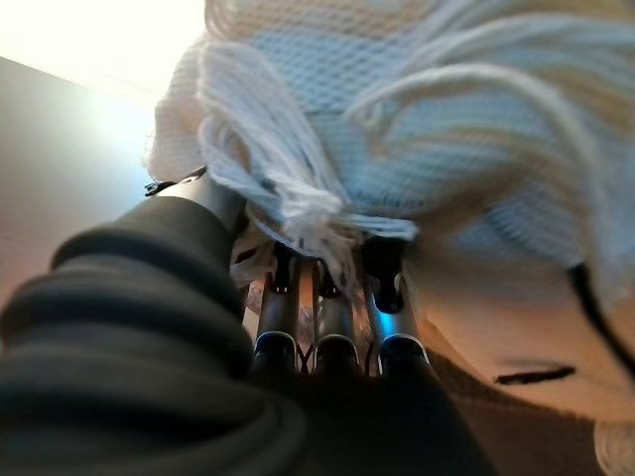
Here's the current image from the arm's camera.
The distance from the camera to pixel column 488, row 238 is 8.7 cm.
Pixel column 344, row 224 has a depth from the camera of 8.8 cm.
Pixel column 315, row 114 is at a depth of 8.2 cm.
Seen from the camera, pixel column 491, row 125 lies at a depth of 7.1 cm.
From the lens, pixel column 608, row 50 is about 6.1 cm away.
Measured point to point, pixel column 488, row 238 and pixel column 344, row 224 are 4.0 cm apart.
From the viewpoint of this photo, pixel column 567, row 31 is 6.3 cm away.
